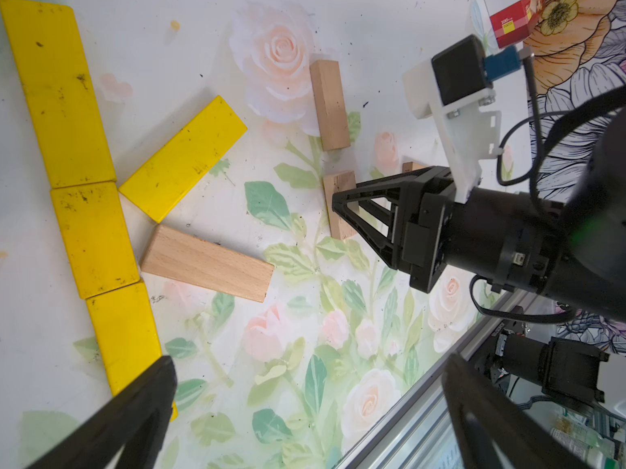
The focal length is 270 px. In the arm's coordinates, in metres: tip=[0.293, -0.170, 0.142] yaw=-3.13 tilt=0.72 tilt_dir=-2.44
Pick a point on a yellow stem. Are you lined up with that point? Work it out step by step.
Yellow stem: at (94, 239)
Spot straight below the gripper: (218, 287)
Error right in the image ~ -0.069 m
Error up in the image ~ 0.037 m
Image right, in the arm's axes = (cos(yaw), sin(yaw)) = (cos(-3.13), sin(-3.13)) = (-1.000, -0.012)
Image up, in the arm's axes = (-sin(yaw), cos(yaw)) = (0.012, -1.000)
Move = error right * image right + error up * image up = -0.069 * (-1.000, -0.012) + 0.037 * (0.012, -1.000) = (0.069, -0.036) m
Goal = tip + move = (0.293, -0.170) + (0.069, -0.036) = (0.362, -0.206) m
Length of the move = sqrt(0.069**2 + (-0.036)**2) = 0.078 m
Lined up (within 0.02 m)? 0.078 >= 0.02, so no
